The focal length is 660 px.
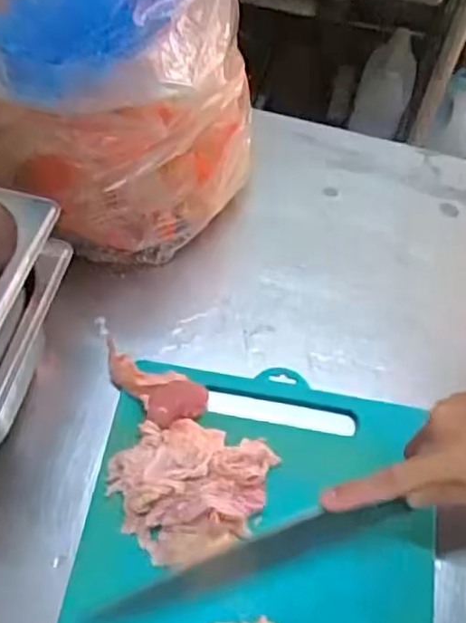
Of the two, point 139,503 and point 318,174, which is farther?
point 318,174

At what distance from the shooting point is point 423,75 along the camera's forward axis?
136.6 cm

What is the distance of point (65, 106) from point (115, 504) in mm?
276

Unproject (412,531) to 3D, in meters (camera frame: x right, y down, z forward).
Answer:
(0.129, 0.158, 0.480)

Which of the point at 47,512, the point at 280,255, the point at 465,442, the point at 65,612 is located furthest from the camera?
the point at 280,255

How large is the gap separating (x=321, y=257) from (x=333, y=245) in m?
0.018

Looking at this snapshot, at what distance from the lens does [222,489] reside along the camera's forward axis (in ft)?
1.542

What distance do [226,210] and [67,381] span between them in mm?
205

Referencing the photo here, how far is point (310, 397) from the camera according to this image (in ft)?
1.747

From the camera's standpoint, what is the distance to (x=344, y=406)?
529 millimetres

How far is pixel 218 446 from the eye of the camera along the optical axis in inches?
19.32

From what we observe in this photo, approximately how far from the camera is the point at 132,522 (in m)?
0.470

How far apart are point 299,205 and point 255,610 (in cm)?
34.8

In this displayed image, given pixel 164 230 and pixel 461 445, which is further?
pixel 164 230

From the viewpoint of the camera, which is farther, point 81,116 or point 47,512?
point 47,512

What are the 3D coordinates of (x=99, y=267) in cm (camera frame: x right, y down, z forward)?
(-11.6, -3.9, 57.6)

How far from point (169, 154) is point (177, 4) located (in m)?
0.107

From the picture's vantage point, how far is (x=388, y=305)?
58.5cm

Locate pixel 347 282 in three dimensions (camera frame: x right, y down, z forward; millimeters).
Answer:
(103, -27, 595)

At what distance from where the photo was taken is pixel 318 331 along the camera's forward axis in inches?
22.32

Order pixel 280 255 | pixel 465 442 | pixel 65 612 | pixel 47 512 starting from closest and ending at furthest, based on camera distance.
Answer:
pixel 465 442
pixel 65 612
pixel 47 512
pixel 280 255

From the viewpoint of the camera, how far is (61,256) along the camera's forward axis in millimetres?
478

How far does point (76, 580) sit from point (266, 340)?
235mm
